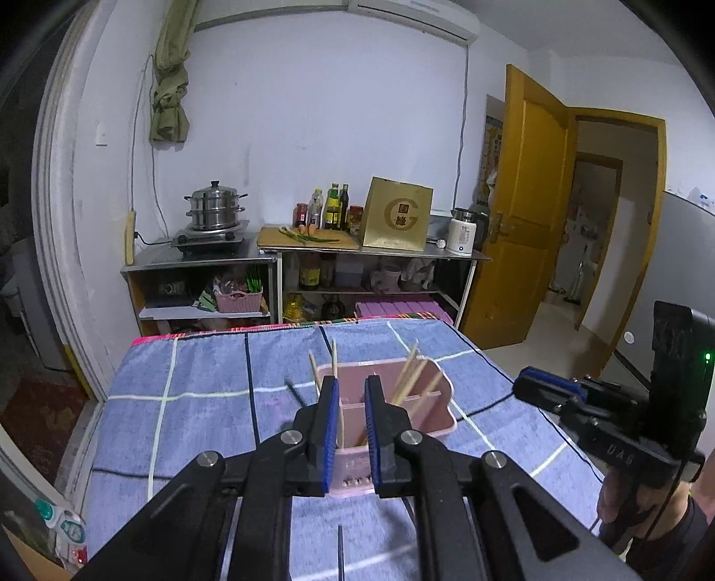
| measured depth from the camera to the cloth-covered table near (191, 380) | 41.3 cm. |
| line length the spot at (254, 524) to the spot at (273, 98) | 166.4 cm. |
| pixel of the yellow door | (527, 201) |
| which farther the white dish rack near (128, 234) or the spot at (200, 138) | White dish rack not visible. |
